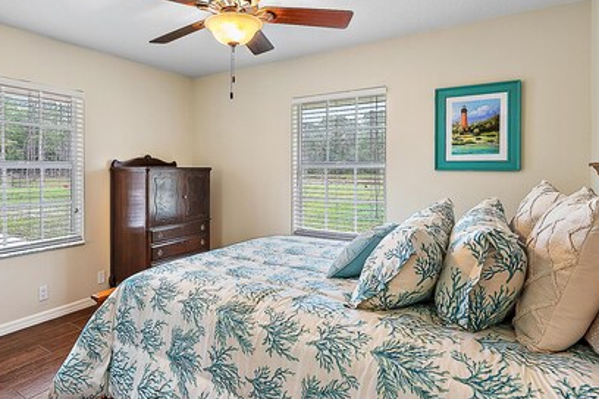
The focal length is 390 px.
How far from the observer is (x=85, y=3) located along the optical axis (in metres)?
2.50

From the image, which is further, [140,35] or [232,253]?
[140,35]

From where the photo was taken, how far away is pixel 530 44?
313cm

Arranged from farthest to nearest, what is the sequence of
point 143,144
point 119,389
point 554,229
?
point 143,144 → point 119,389 → point 554,229

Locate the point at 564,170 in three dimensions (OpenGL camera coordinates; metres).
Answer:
(1.83, 0.21, -3.11)

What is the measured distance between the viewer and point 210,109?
4538 mm

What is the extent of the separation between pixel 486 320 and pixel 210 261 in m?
1.42

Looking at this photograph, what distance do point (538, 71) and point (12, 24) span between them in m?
4.03

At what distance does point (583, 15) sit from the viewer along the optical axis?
2.98 metres

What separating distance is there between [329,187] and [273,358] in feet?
8.39

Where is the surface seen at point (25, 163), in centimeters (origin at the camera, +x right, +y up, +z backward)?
(-233, 31, -299)

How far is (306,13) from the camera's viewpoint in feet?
6.97

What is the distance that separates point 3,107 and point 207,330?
104 inches

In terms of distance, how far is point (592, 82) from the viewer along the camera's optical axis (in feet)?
9.74

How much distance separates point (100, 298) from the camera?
7.18 ft

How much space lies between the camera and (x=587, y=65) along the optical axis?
9.87 ft

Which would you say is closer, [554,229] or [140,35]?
[554,229]

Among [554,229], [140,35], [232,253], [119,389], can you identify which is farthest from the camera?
[140,35]

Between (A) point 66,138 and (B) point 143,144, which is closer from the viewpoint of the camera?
(A) point 66,138

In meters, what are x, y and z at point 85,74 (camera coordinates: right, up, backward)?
(-2.03, 1.19, -3.40)

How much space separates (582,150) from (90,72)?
4041 millimetres

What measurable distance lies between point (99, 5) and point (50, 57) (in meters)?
0.97

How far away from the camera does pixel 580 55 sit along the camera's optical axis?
301 centimetres
